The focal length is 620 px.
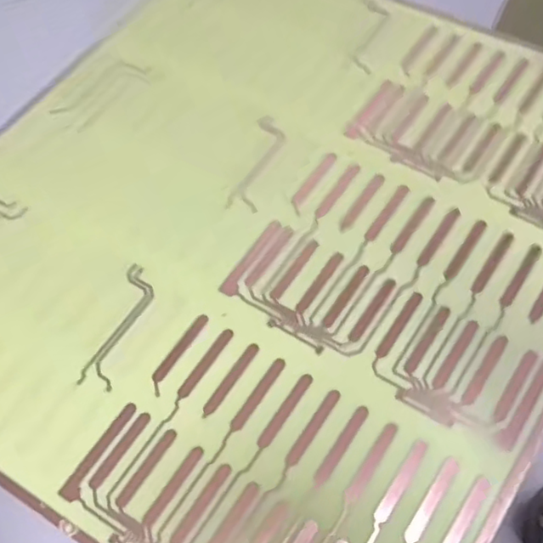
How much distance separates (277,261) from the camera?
1.364ft

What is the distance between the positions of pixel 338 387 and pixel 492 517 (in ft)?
0.363

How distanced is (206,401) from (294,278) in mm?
101

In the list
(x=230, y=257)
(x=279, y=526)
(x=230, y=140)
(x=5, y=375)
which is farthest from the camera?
(x=230, y=140)

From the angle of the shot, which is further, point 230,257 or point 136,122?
point 136,122

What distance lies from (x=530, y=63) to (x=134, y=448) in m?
0.415

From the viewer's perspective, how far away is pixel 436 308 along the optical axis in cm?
39.8

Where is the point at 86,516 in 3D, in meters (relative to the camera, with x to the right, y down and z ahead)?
(-0.103, 0.135, 0.319)

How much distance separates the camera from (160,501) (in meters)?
0.326

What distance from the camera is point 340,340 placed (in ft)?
1.254

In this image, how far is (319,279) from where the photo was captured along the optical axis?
0.407m

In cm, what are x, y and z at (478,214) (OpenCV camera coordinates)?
(13.8, -3.4, 43.9)

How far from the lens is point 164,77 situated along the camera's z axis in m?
0.511

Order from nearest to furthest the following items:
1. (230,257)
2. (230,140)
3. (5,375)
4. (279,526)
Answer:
(279,526), (5,375), (230,257), (230,140)

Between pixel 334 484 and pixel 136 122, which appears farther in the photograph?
pixel 136 122

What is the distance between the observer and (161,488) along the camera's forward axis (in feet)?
1.085

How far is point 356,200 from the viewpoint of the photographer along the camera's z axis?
0.444 meters

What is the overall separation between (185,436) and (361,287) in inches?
5.80

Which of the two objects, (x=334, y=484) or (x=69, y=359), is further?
(x=69, y=359)

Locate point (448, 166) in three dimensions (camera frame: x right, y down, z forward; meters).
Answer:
(0.122, -0.068, 0.462)

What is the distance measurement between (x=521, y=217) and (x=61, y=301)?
0.309 meters

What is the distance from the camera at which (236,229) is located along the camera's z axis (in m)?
0.432

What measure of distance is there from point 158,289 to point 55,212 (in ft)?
0.326
